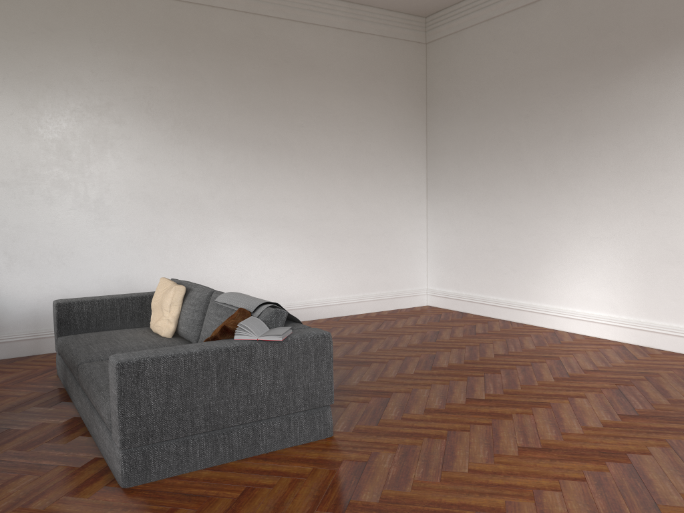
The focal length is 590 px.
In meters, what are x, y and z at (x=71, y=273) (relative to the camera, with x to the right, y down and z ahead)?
(-2.74, 0.04, 6.01)

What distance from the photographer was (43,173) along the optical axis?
229 inches

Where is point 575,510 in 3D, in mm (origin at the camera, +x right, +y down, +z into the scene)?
(1048, 1083, 2659)

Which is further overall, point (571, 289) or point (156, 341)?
point (571, 289)

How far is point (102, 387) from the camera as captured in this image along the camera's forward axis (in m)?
3.44

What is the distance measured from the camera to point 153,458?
3018mm

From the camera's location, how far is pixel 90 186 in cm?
604

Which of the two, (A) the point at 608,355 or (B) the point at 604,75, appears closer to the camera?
(A) the point at 608,355

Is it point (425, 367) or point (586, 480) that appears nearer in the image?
point (586, 480)

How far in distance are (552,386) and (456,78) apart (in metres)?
4.67

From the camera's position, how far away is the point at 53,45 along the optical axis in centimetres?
577

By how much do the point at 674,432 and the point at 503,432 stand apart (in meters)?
1.02

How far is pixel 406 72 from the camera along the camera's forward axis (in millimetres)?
8045

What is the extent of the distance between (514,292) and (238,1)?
15.3ft

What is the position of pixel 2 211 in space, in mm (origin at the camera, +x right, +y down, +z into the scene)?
(-3240, -553, 5648)

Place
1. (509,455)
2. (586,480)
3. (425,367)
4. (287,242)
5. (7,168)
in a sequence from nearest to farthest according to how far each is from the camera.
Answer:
(586,480), (509,455), (425,367), (7,168), (287,242)

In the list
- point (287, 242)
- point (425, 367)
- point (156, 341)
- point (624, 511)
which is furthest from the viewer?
point (287, 242)

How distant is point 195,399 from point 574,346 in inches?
161

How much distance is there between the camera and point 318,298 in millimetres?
7567

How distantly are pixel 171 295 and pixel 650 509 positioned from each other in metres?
3.56

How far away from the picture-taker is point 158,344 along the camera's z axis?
14.7 feet

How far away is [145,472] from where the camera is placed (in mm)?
3000

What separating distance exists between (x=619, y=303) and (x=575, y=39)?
2.79 m
